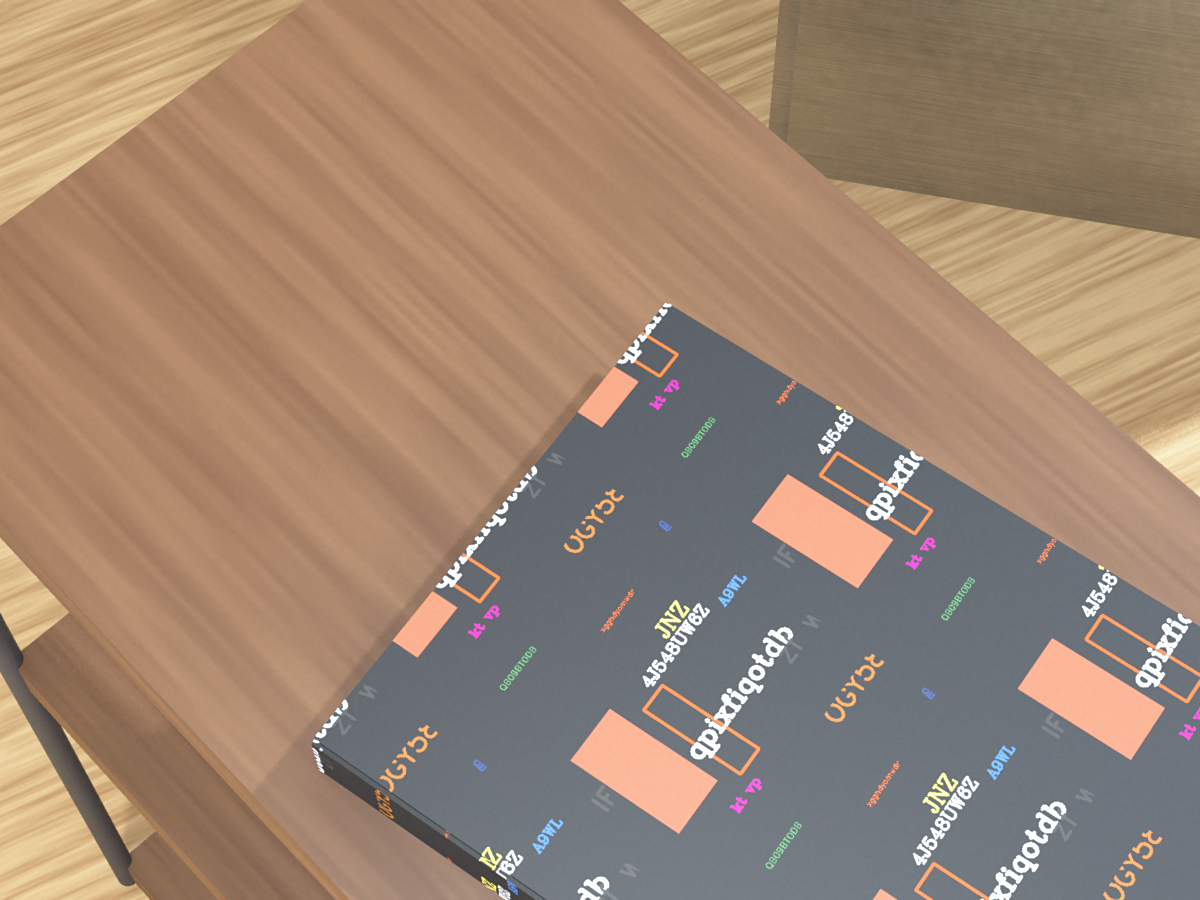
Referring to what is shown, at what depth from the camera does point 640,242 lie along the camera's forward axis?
1.971 ft

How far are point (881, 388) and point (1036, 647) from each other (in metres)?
0.077

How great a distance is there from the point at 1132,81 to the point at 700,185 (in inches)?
16.30

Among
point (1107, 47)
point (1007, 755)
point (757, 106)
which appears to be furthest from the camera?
point (757, 106)

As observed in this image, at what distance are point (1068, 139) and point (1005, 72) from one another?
0.156ft

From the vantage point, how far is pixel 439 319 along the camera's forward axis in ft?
1.941

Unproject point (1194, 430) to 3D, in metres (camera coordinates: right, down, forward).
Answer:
(0.234, -0.008, 1.018)

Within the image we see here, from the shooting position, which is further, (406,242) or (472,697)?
(406,242)

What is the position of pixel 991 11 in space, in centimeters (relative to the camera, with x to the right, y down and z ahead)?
(14.4, -16.2, 95.4)

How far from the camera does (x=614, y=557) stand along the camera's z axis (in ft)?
1.792

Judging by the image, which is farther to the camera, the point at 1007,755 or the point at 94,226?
the point at 94,226

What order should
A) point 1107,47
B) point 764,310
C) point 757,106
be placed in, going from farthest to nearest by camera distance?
point 757,106
point 1107,47
point 764,310

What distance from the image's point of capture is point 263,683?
55.1 cm

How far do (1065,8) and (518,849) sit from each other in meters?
0.524

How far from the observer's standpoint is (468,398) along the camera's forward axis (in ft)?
1.911

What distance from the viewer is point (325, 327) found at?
0.591m

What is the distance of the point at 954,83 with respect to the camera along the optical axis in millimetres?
997

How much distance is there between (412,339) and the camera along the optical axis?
0.589m

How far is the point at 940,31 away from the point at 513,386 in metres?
0.437

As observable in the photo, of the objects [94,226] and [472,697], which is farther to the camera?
[94,226]

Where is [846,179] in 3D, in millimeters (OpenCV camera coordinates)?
(102, -112, 1070)

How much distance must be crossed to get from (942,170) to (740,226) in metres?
0.465

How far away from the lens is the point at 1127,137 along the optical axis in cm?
100.6
